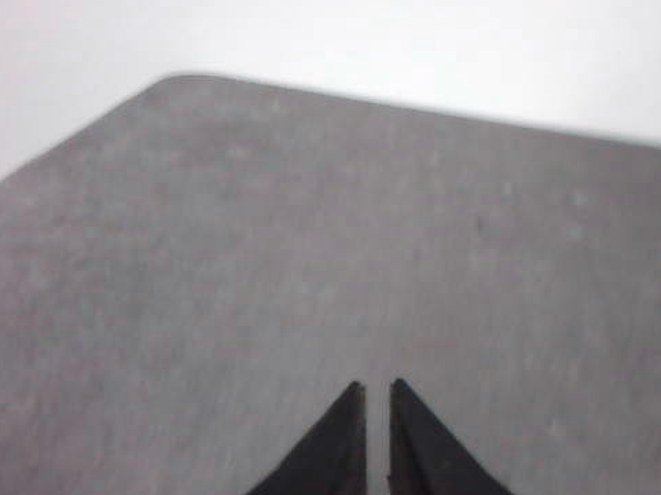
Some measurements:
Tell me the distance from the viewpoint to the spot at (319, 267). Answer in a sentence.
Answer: From where the picture was taken, the spot at (319, 267) is about 39.7 centimeters away.
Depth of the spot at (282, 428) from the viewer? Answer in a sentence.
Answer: The estimated depth of the spot at (282, 428) from the camera is 28.0 centimeters.
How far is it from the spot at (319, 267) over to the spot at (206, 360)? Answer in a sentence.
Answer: Taking depth into account, the spot at (319, 267) and the spot at (206, 360) are 10.8 centimeters apart.
